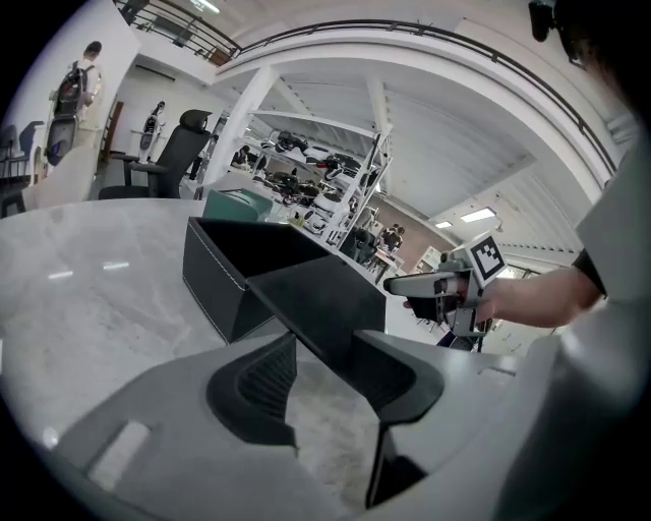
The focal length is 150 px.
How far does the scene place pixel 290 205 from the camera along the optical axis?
137.8 centimetres

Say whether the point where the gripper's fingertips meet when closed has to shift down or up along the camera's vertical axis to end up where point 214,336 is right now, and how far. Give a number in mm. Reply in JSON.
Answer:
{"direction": "down", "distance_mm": 39}

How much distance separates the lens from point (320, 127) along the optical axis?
1311 millimetres

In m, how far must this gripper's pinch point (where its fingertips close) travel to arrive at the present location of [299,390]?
0.107

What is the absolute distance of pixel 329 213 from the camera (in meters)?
1.338

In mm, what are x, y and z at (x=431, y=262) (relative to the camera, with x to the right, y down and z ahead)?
(4240, 198, 5307)

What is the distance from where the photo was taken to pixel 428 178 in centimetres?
293.2

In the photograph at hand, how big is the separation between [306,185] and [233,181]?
29.97 inches

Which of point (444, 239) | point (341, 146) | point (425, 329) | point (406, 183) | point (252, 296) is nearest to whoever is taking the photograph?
point (252, 296)

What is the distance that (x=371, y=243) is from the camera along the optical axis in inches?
90.61

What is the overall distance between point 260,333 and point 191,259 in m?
0.124

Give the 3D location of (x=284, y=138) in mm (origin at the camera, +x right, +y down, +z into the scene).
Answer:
(-410, -1234, 1347)

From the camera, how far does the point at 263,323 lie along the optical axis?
0.187 metres

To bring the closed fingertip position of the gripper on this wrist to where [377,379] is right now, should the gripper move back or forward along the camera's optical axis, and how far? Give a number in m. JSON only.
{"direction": "back", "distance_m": 0.039}

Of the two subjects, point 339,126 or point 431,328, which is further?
point 431,328

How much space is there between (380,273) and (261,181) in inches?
124.63

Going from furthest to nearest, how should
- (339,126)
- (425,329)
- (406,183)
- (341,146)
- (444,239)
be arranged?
(444,239)
(406,183)
(425,329)
(341,146)
(339,126)

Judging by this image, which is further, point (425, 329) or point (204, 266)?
point (425, 329)

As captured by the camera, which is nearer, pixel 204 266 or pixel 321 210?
pixel 204 266

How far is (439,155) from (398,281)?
3.127 m

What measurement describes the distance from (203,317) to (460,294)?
36.5cm

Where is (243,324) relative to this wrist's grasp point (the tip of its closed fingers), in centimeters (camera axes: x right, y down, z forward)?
(-9.1, 1.7, 3.2)

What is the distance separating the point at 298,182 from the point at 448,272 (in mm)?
1720

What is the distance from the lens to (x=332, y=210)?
1313mm

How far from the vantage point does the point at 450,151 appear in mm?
1710

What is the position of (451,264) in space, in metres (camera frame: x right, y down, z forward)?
(0.208, 0.012, 0.209)

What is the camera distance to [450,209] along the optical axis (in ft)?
10.246
